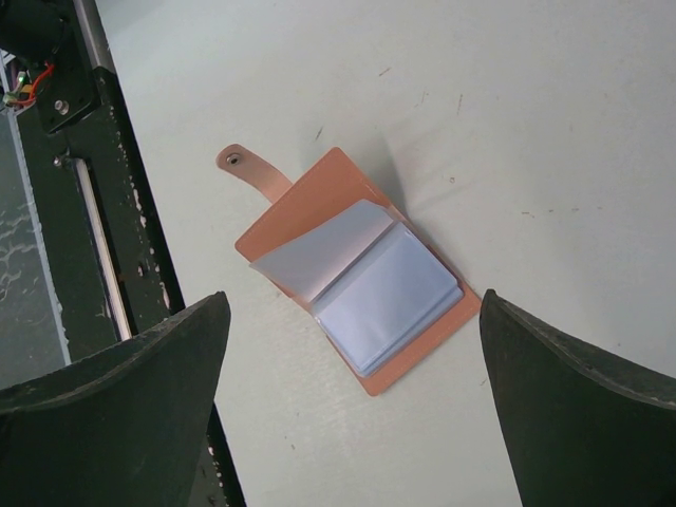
What's the 3D distance the spot at pixel x=51, y=172 to the spot at pixel x=57, y=184? I need it in m. Answer in a sentence. -> The estimated distance from the spot at pixel x=57, y=184 to the spot at pixel x=51, y=172 is 0.016 metres.
What's the length of the vector from the spot at pixel x=603, y=336 to the spot at pixel x=432, y=93? I need it in m. Answer in a sentence. -> The actual distance between the spot at pixel x=603, y=336 and the spot at pixel x=432, y=93 is close to 0.209 metres.
In terms of depth, which comes first from the camera: the spot at pixel x=563, y=433 or the spot at pixel x=603, y=336? Answer in a sentence. -> Out of the spot at pixel x=563, y=433 and the spot at pixel x=603, y=336, closest to the camera is the spot at pixel x=563, y=433.
Give the depth of the spot at pixel x=432, y=80 relative to the camera. I need it in m. Answer in a sentence. -> The spot at pixel x=432, y=80 has a depth from the camera of 0.344 metres.
Quick check: how far is the spot at pixel x=432, y=80 from the spot at pixel x=563, y=433? I need it in m. Answer in a sentence. -> The distance separating the spot at pixel x=432, y=80 and the spot at pixel x=563, y=433 is roughly 0.307 metres.
i need the depth for the spot at pixel x=57, y=184
I need it in m. Answer in a sentence. -> From where the picture was taken, the spot at pixel x=57, y=184 is about 0.465 metres away.
